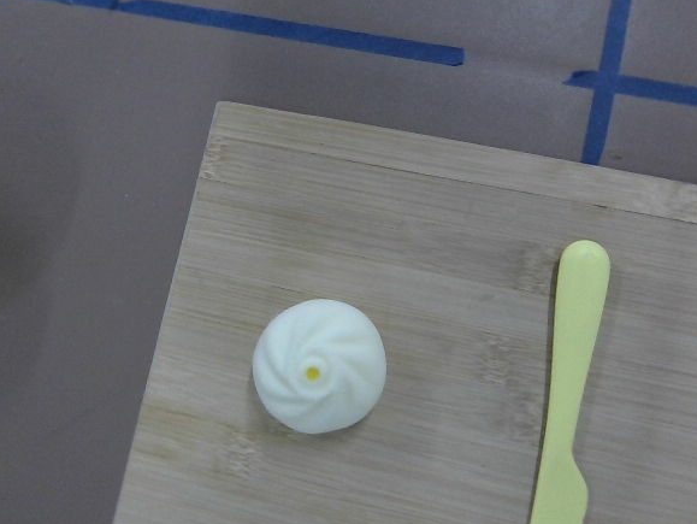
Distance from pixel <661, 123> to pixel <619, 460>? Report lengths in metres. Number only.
0.160

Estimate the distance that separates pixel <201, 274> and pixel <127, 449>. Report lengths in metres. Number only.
0.098

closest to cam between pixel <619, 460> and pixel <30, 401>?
pixel <619, 460>

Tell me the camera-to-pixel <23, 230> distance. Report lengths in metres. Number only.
0.299

